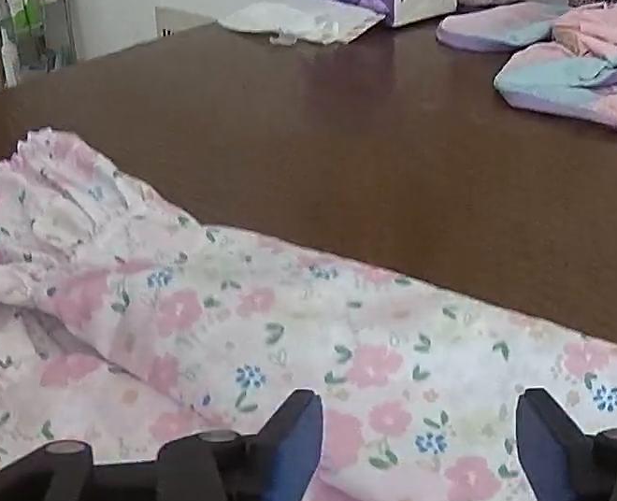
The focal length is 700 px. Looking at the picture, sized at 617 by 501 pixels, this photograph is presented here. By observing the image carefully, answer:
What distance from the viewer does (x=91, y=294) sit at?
0.267 m

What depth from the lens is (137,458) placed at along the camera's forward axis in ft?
0.730

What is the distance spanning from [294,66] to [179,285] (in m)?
0.357

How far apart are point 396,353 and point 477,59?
400 mm

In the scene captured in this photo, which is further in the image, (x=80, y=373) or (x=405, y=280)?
(x=405, y=280)

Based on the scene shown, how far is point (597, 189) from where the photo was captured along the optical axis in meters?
0.368

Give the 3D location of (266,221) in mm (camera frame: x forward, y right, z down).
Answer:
(362, -22, -15)

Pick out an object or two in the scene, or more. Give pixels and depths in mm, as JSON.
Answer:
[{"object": "bundled pastel garment", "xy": [595, 71], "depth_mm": 497}]

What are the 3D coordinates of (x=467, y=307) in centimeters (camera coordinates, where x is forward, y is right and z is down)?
(26.3, 6.1, 2.2)

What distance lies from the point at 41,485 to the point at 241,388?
150 millimetres

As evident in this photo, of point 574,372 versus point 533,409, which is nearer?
point 533,409

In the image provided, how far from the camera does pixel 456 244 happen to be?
33.3cm

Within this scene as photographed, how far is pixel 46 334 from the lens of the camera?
27.4 centimetres

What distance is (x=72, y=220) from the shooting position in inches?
12.25

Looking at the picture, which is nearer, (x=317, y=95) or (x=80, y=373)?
(x=80, y=373)

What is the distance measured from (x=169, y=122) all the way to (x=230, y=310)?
0.277 metres

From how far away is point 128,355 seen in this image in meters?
0.256

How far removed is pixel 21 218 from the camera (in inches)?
12.32
